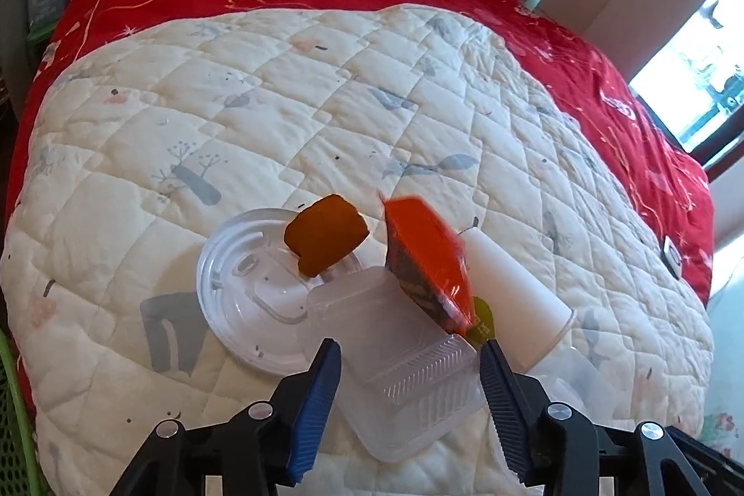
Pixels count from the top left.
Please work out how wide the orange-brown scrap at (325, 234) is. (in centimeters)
Close to 4.3 centimeters.
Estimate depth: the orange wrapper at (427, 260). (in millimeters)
I'd say 115 millimeters.
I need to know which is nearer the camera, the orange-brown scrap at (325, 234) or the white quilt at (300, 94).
The nearer one is the orange-brown scrap.
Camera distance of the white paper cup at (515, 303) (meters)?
0.169 meters, roughly.
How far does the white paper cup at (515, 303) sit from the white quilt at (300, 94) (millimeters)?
Around 244 millimeters.
